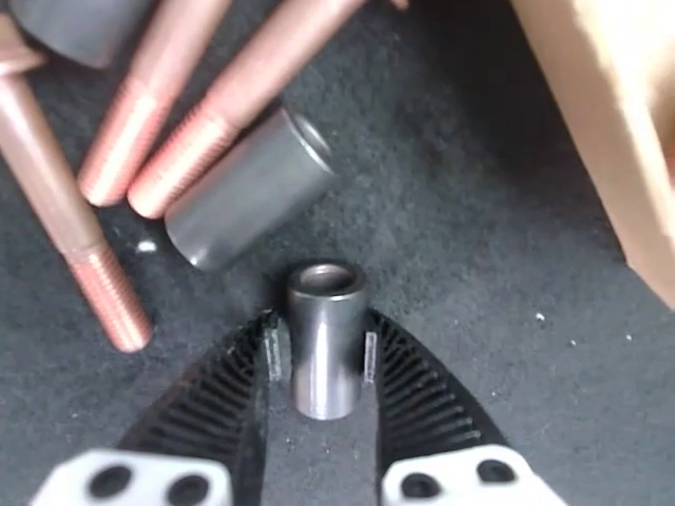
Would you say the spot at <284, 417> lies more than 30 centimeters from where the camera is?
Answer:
No.
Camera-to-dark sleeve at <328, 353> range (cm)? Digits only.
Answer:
11.7
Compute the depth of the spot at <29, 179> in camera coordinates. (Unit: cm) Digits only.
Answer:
10.6
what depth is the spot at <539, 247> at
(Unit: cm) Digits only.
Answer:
12.9
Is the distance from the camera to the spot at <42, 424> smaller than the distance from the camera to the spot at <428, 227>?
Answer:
No.
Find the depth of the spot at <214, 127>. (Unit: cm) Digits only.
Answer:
10.7
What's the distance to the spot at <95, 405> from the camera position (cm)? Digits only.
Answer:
14.5
